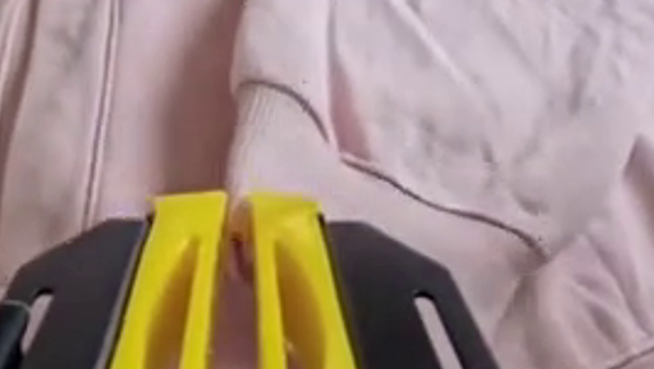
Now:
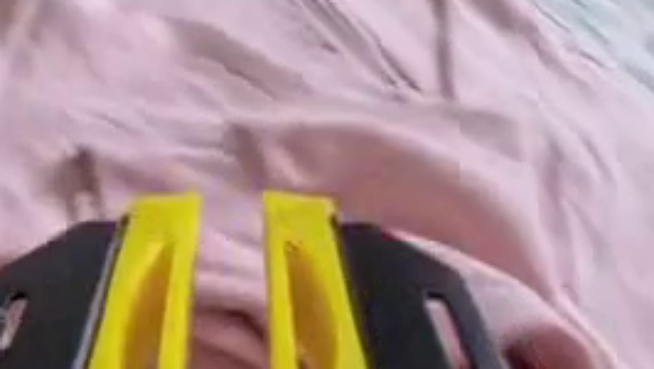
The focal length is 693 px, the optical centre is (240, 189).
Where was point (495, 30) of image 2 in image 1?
out of view
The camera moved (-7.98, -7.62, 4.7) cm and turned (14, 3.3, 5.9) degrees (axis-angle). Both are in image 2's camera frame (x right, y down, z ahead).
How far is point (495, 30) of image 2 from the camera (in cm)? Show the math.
In image 1: out of view, so can't triangulate
Depth ≈ 56.1 cm
